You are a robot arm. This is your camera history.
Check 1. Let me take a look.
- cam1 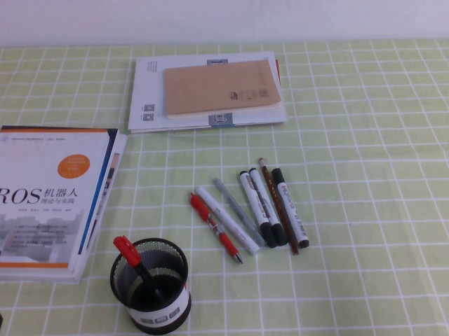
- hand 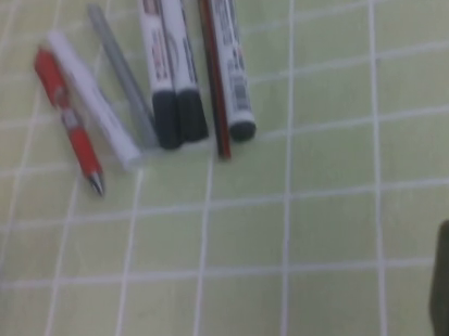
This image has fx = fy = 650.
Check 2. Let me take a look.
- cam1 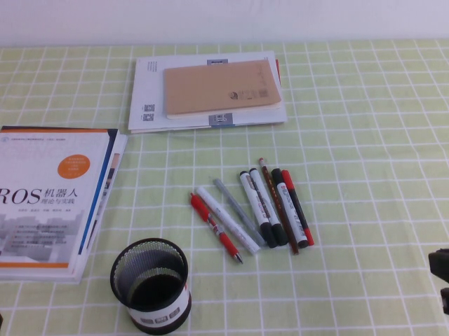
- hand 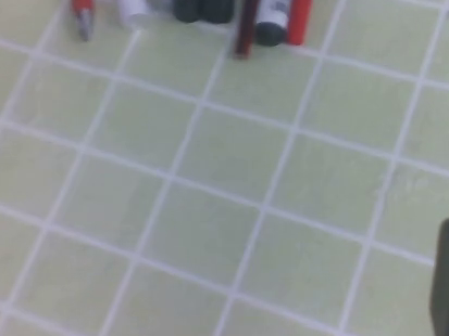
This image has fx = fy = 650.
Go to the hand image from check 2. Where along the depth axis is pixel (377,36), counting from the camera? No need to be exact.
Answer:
~32 centimeters
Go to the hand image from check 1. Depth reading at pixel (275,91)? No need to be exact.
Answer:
~38 centimeters
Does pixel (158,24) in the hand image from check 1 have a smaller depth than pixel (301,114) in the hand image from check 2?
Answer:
No
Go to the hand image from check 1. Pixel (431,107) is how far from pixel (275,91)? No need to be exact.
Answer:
~9 centimeters
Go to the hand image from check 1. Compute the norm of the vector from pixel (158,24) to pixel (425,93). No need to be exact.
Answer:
~18 centimeters
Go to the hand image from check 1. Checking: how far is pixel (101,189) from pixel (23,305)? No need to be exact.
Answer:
~8 centimeters
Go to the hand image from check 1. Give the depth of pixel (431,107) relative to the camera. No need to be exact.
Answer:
~33 centimeters
